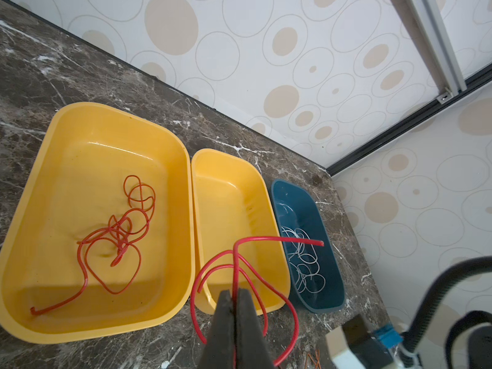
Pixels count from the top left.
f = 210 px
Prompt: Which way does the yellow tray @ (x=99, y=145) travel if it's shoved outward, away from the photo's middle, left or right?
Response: left

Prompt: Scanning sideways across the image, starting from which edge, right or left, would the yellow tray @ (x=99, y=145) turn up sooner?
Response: left

